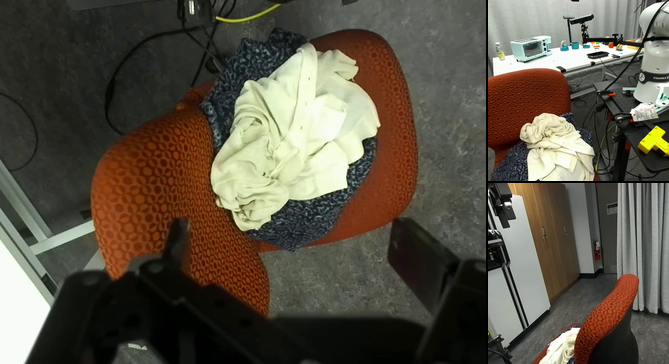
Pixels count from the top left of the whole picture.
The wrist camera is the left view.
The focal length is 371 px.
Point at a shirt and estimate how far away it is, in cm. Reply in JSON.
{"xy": [290, 141], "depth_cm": 69.4}
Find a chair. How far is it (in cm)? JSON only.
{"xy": [144, 187], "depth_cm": 51.3}
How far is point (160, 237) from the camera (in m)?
0.54
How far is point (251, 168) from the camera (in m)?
0.68
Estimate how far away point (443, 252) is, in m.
0.13
